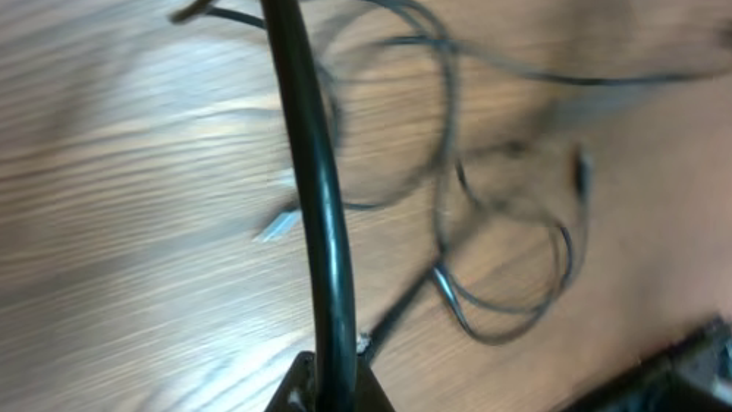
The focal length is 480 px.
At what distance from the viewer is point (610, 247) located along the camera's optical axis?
47.9 centimetres

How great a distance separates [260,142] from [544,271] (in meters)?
0.289

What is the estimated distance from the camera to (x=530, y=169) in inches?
16.09

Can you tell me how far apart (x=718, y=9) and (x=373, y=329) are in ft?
1.491

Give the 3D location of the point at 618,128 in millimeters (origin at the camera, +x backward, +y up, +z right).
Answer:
(-449, 71, 231)

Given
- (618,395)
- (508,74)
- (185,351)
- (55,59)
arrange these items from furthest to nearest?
(618,395) > (508,74) > (185,351) > (55,59)

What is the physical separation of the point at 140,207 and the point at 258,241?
77mm

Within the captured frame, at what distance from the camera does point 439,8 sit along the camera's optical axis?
33.9 centimetres

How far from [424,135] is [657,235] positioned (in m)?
0.315

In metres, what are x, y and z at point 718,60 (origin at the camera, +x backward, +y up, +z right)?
(-0.496, 0.146, 0.352)

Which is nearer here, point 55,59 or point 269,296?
point 55,59

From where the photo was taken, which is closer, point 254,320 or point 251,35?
point 251,35

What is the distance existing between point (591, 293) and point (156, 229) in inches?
16.09

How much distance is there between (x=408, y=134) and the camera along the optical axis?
0.348m

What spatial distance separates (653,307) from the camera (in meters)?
0.533

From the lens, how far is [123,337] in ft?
0.930

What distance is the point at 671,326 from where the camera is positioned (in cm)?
55.7

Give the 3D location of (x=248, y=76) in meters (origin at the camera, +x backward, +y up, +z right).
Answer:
(-0.288, 0.079, -0.072)

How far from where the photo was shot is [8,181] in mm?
240

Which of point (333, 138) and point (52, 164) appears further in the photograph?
point (333, 138)

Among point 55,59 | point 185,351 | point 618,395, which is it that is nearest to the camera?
point 55,59

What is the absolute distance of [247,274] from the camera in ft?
1.024

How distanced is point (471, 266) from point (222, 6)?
271 millimetres
